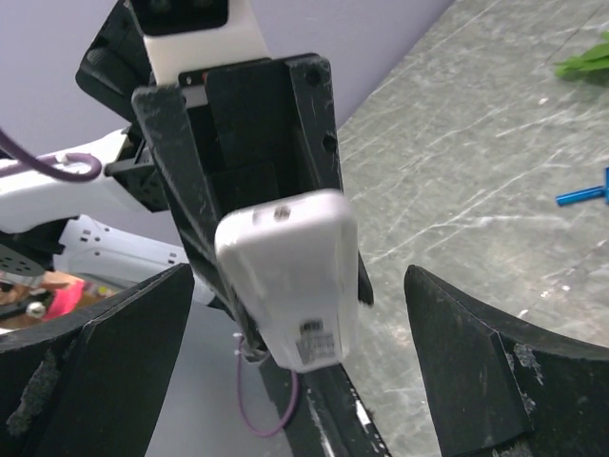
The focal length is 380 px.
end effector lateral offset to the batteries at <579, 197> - right 29 centimeters
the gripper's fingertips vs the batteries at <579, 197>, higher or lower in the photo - lower
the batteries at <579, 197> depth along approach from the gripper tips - 20 centimeters
